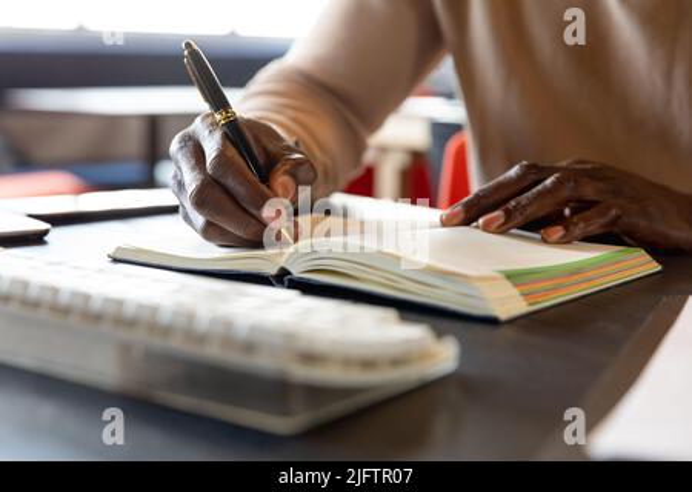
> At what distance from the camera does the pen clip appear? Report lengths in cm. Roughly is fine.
84
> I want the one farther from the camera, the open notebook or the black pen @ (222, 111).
black pen
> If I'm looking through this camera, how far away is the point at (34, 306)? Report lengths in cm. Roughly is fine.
58
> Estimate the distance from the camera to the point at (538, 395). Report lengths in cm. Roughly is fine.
57
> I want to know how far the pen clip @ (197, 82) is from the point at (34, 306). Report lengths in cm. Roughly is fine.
29
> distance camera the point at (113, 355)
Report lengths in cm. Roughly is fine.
56
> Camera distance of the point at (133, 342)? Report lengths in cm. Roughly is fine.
54
